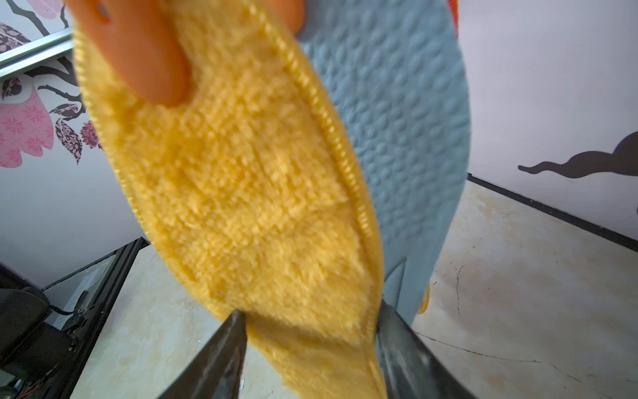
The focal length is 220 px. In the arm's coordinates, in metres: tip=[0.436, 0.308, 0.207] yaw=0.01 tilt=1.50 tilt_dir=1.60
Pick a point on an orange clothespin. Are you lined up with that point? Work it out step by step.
Orange clothespin: pixel (127, 27)
Where the gripper would land if it went straight down: (312, 319)
Error right in the image ≈ -0.010 m
Error up in the image ≈ -0.002 m
Image right, in the arm's axes = (cos(yaw), sin(yaw)) = (cos(0.01), sin(0.01)) = (1.000, 0.010)
Image up, in the arm's axes = (-sin(yaw), cos(yaw)) = (-0.010, 1.000)
Move = error right × image right + error up × image up = -0.010 × (1.000, 0.010) + (-0.002) × (-0.010, 1.000) = (-0.010, -0.002) m
Goal = tip + move = (0.436, 0.308) + (-0.010, -0.002) = (0.426, 0.306) m
Distance to move = √((-0.010)² + (-0.002)²) = 0.010 m
Lined up (within 0.02 m)? 0.010 < 0.02, so yes
